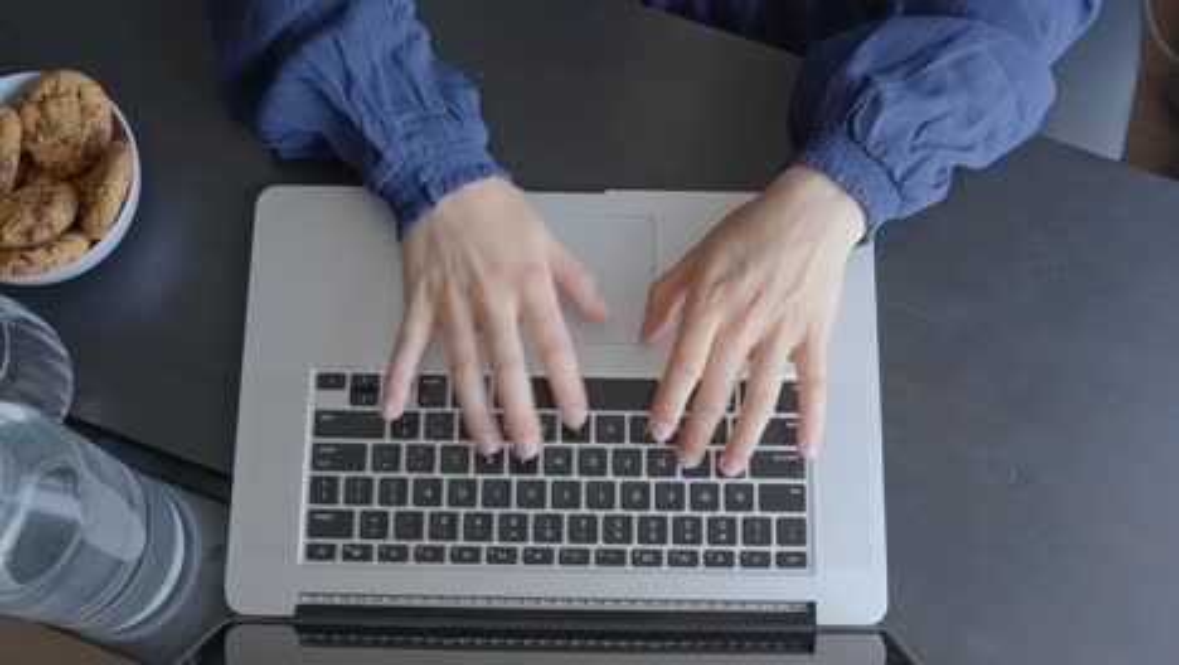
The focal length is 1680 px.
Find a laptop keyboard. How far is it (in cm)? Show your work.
Location: (550, 489)
Opposite edges: (308, 469), (807, 505)
Apparent size = sqrt((807 - 308)^2 + (505 - 469)^2) = 500 px
True size ≈ 26.6 cm
Distance from the camera = focal length * true size / apparent size = 1680 * 26.6 / 500 = 89.4 cm
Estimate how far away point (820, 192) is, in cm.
91.8
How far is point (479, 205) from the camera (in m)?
0.936
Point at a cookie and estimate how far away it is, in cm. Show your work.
Location: (66, 122)
Opposite edges: (61, 71), (69, 177)
Apparent size = sqrt((69 - 61)^2 + (177 - 71)^2) = 106 px
True size ≈ 5.8 cm
Distance from the camera = focal length * true size / apparent size = 1680 * 5.8 / 106 = 91.9 cm
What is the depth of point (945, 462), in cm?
91.2
